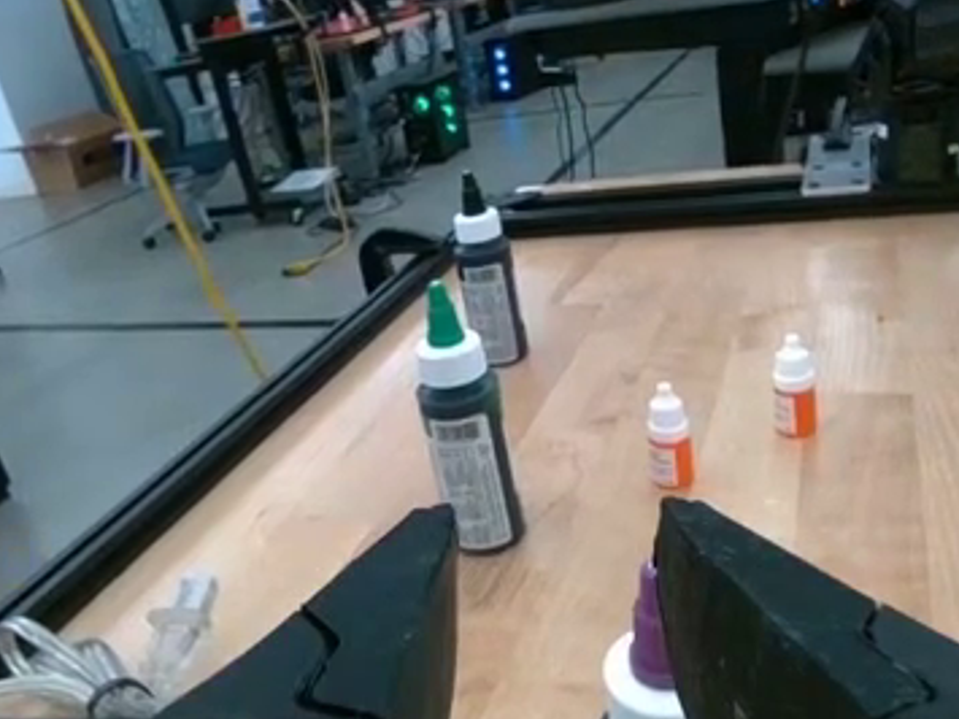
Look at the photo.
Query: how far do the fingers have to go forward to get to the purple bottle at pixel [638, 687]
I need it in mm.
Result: The purple bottle at pixel [638, 687]: 79 millimeters.
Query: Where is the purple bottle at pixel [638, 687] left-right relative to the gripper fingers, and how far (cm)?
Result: It comes to 3.1 centimeters right.
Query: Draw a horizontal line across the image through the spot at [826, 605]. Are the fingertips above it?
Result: Yes.
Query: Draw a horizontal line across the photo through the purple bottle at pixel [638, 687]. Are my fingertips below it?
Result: No.
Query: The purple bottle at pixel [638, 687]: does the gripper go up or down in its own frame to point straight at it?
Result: You'd move down.
